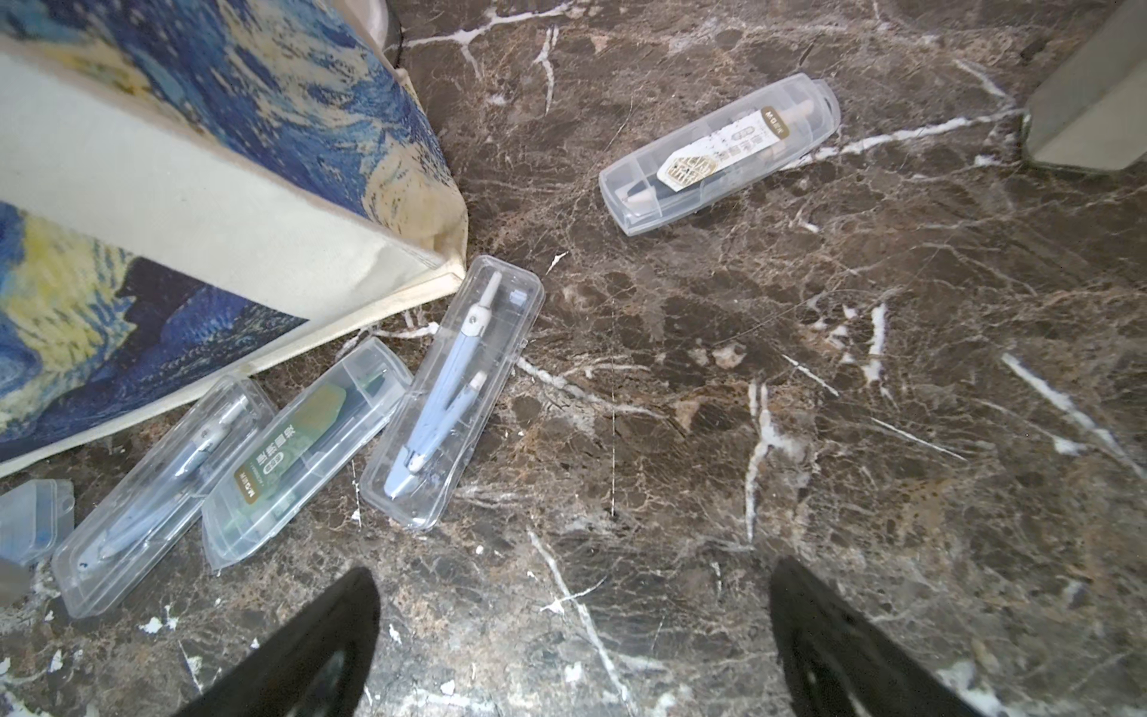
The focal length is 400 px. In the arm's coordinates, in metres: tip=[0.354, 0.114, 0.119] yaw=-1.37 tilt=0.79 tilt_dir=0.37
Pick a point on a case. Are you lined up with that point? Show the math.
Case: at (424, 452)
Spot straight below the gripper: (609, 538)
Error right in the picture ≈ -0.096 m
Error up in the picture ≈ 0.038 m
Picture right, in the arm's axes = (cos(yaw), sin(yaw)) = (cos(-1.37), sin(-1.37)) = (0.199, -0.980)
Picture up, in the arm's axes = (-sin(yaw), cos(yaw)) = (0.980, 0.199)
Move = error right · picture right + error up · picture up = -0.096 · (0.199, -0.980) + 0.038 · (0.980, 0.199) = (0.018, 0.102) m
Target = tip + move = (0.354, 0.114) + (0.018, 0.102) = (0.372, 0.216) m
Distance to move = √(0.018² + 0.102²) = 0.104 m
Lined up (within 0.02 m)? 0.104 ≥ 0.02, so no
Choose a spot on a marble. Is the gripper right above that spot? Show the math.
Marble: at (838, 374)
Spot straight below the gripper: (609, 538)
Error right in the picture ≈ 0.115 m
Error up in the picture ≈ 0.073 m
Picture right, in the arm's axes = (cos(yaw), sin(yaw)) = (cos(-1.37), sin(-1.37)) = (0.199, -0.980)
Picture up, in the arm's axes = (-sin(yaw), cos(yaw)) = (0.980, 0.199)
Move = error right · picture right + error up · picture up = 0.115 · (0.199, -0.980) + 0.073 · (0.980, 0.199) = (0.094, -0.098) m
Target = tip + move = (0.354, 0.114) + (0.094, -0.098) = (0.448, 0.016) m
Distance to move = √(0.094² + (-0.098)²) = 0.136 m
Lined up (within 0.02 m)? 0.136 ≥ 0.02, so no
